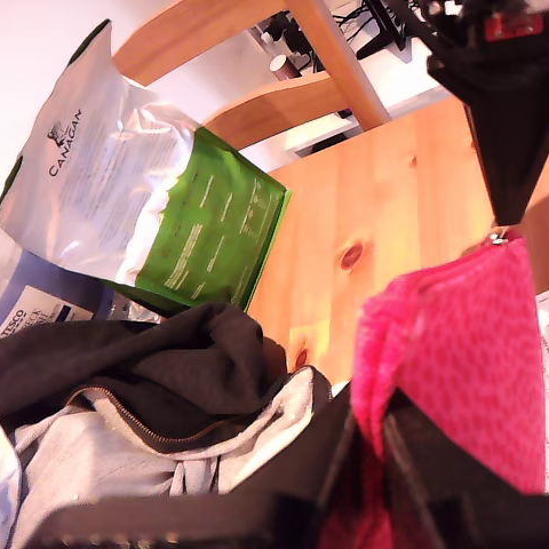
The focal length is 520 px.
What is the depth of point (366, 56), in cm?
119.0
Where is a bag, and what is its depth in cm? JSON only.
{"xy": [124, 193], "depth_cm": 45.6}
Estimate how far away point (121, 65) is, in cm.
59.5
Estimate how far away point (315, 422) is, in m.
0.104
